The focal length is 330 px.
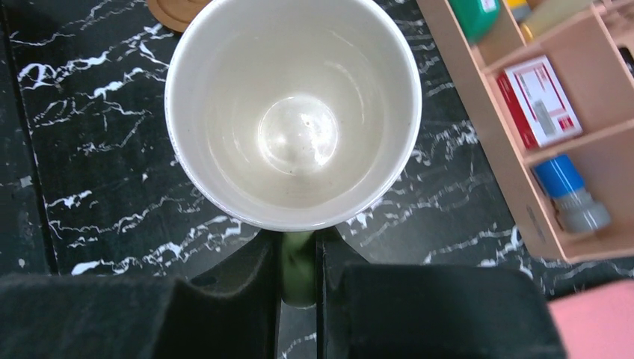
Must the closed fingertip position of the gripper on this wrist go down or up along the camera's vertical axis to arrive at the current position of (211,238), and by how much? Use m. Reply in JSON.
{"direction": "down", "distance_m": 0.032}

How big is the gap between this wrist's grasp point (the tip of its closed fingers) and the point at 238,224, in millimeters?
159

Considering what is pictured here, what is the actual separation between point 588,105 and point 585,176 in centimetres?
6.1

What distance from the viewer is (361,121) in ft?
0.420

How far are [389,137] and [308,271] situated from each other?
0.056 metres

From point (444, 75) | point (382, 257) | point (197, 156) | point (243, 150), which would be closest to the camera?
point (197, 156)

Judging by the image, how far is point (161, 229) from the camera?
295mm

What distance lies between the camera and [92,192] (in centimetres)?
30.1

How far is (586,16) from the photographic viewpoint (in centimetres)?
21.8

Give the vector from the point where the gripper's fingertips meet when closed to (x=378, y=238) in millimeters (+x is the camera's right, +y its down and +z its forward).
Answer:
(62, 32, 140)

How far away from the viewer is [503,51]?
26.8cm

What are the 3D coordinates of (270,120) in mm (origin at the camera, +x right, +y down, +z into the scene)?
(-20, -26, 137)

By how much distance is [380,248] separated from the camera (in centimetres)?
28.8

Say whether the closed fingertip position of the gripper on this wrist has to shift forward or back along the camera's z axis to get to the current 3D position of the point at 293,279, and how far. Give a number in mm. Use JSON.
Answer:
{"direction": "back", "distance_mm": 31}

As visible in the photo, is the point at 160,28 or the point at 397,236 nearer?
the point at 397,236

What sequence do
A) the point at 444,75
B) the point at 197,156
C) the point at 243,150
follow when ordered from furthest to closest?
the point at 444,75
the point at 243,150
the point at 197,156

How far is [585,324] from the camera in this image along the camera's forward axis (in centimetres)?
27.1

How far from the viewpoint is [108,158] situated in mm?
305

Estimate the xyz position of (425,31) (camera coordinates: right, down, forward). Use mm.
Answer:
(106, -148, 315)

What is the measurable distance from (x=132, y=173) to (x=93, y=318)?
1.027 feet

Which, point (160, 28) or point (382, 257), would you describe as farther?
point (160, 28)

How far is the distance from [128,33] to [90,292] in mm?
372

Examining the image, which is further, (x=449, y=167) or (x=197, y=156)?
(x=449, y=167)

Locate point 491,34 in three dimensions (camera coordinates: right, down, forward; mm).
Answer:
(147, -126, 272)

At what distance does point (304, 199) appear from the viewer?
123 millimetres

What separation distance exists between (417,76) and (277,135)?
62 mm

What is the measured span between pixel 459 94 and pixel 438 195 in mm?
98
